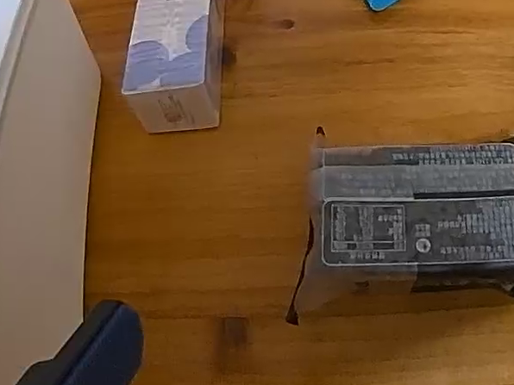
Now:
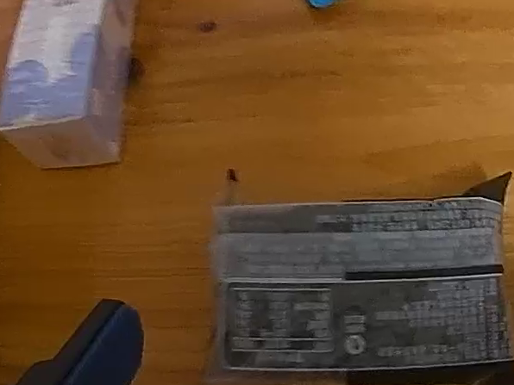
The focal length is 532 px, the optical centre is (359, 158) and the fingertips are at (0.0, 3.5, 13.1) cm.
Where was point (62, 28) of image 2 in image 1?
[176, 17]
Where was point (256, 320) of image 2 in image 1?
[349, 228]
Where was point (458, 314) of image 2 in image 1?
[497, 224]
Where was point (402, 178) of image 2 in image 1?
[446, 138]
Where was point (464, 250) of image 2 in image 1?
[500, 178]
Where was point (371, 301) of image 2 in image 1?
[434, 215]
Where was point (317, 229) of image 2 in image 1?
[393, 163]
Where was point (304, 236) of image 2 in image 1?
[383, 168]
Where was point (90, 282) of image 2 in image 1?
[195, 218]
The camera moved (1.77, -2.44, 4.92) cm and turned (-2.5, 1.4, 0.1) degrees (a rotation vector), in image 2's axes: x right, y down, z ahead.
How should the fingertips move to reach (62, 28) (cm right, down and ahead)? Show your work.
Same point in image 1: (176, 17)
Lens distortion: too large to triangulate
Estimated depth ≈ 15.6 cm
Right of the camera ≈ -10.0 cm
Down from the camera ≈ -4.4 cm
Offset = (right, down, depth) - fingertips = (-10.0, -4.4, 15.6) - (0.0, 3.5, 13.1) = (-10.0, -7.9, 2.5) cm
Is that point where the fingertips would close? no
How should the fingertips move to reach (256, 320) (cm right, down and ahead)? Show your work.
Same point in image 1: (349, 228)
Lens distortion: small
Corrected for the turn = (349, 228) rotated by (2.5, -1.4, -0.1) degrees = (336, 205)
Disparity in y = 205 - 320 = -115 px
Pixels from centre = 205 - 158 = 47 px
Depth = (focal length × move down - pixels from centre × move ahead) / disparity = (532 × (-2.44) - 47 × 4.92) / (-115) = (-1298.08 - 231.24) / (-115) = -1529.32 / (-115) = 13.3 cm
Right of the camera ≈ -2.7 cm
Down from the camera ≈ 4.3 cm
Offset = (right, down, depth) - fingertips = (-2.7, 4.3, 13.3) - (0.0, 3.5, 13.1) = (-2.7, 0.8, 0.2) cm
Is that point where the fingertips would close? maybe
